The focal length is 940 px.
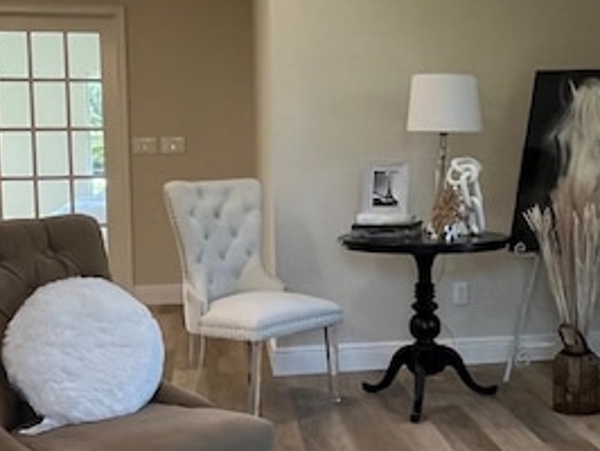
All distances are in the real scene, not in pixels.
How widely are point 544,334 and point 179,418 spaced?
2.93 meters

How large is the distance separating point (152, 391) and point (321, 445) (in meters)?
1.30

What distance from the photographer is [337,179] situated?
4684 mm

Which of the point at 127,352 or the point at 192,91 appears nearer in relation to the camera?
the point at 127,352

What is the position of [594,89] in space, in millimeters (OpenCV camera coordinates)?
(1411, -659, 4359)

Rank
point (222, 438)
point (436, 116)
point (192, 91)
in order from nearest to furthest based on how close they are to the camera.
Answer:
point (222, 438) → point (436, 116) → point (192, 91)

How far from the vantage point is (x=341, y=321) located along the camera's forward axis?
4496 mm

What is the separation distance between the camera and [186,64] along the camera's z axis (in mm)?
6906

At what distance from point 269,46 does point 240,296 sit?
1.27 metres

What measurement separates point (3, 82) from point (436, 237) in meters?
4.08

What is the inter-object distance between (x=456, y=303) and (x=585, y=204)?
1058 mm

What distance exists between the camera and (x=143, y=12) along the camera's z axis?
6.84 metres

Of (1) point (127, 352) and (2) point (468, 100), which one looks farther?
(2) point (468, 100)

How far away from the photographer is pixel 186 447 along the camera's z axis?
2236 millimetres

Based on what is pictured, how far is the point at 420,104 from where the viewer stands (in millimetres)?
4230

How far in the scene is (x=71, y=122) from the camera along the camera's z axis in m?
7.15

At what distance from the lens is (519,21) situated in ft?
15.4

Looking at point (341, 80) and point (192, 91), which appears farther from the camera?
point (192, 91)

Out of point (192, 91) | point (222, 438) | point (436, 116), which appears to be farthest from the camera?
point (192, 91)

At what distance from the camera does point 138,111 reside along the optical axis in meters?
6.91

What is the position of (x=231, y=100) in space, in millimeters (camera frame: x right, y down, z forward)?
(-475, -904, 6960)

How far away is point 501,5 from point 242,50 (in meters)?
2.67

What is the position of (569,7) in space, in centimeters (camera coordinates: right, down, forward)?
(139, -113, 470)
